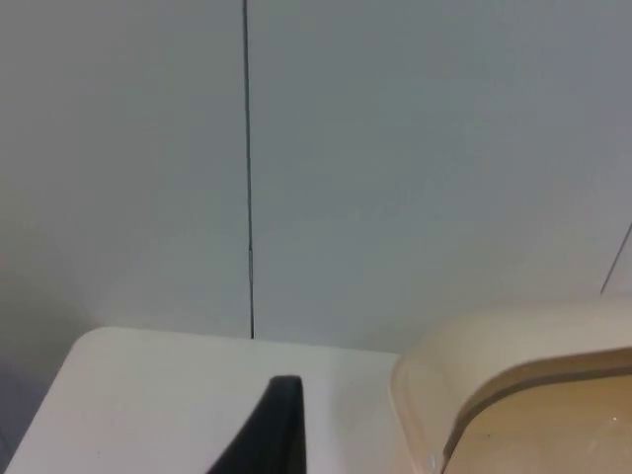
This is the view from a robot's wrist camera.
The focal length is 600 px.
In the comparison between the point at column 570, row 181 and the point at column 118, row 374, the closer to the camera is the point at column 570, row 181.
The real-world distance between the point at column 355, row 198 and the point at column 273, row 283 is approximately 0.15 metres.
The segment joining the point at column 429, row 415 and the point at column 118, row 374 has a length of 0.39 metres.
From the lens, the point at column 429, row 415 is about 0.49 metres away.
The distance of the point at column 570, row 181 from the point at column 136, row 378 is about 0.52 metres.
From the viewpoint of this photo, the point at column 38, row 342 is 0.80 metres away.
